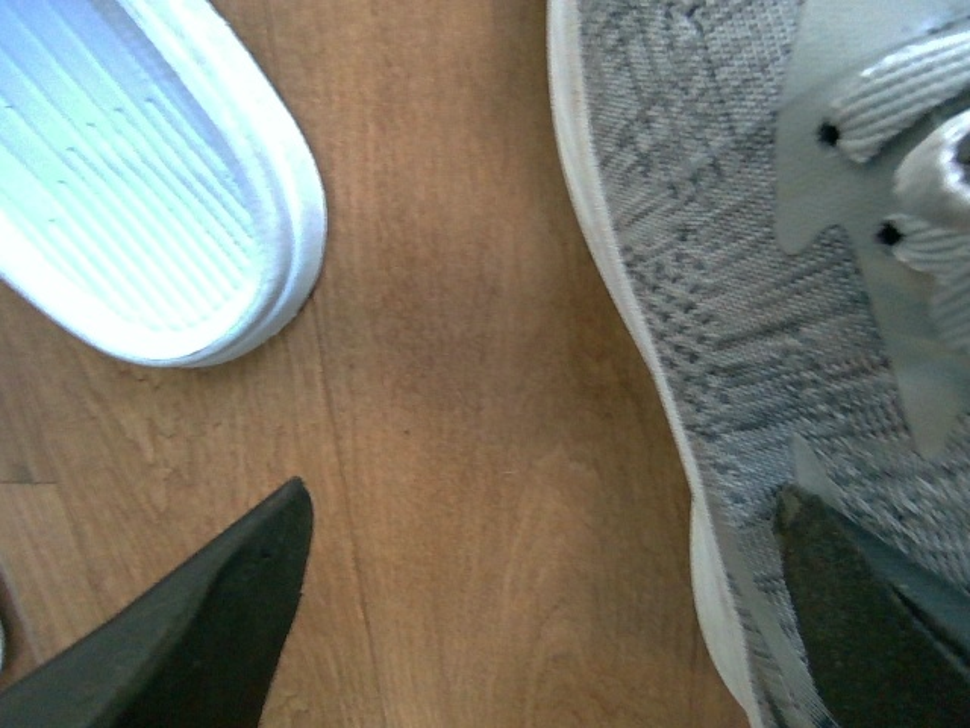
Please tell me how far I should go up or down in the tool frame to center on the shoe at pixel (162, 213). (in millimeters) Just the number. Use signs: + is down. -30
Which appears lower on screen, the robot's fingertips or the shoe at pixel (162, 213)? the robot's fingertips
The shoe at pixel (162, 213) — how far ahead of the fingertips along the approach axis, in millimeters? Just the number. 68
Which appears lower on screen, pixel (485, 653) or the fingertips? pixel (485, 653)
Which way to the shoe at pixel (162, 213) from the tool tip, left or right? left
